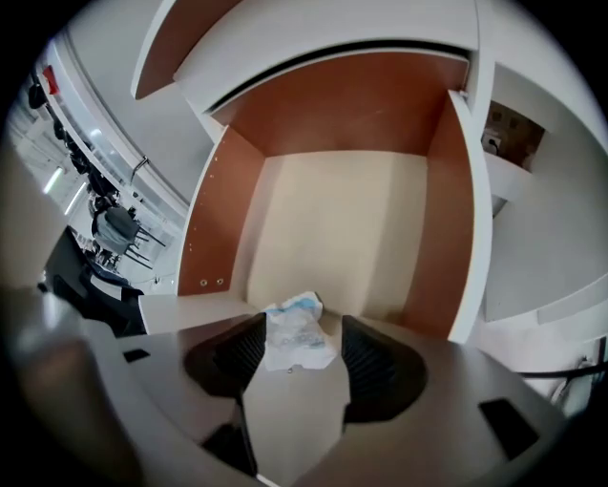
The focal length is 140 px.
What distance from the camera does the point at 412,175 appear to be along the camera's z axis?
142 millimetres

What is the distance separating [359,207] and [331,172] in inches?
2.68

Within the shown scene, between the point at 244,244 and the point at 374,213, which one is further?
the point at 244,244

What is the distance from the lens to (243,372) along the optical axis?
6.1 centimetres

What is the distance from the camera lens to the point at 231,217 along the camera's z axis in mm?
228

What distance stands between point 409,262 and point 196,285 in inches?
11.62

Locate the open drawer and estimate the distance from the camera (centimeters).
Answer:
(332, 219), 18.1 centimeters

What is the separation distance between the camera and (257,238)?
0.23 m

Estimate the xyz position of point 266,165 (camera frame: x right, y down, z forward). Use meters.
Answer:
(-0.071, -0.148, 0.251)

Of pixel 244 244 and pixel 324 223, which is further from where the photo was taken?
pixel 244 244

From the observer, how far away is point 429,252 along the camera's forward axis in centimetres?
10.5

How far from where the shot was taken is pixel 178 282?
0.546 ft

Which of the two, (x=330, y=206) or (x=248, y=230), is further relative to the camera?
(x=248, y=230)

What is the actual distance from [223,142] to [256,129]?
53 millimetres

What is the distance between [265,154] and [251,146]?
0.104 ft

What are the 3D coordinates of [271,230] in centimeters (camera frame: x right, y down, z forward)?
(-5.1, -2.0, 22.2)

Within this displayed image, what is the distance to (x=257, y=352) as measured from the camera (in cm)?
7.6

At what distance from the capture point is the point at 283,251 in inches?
8.12
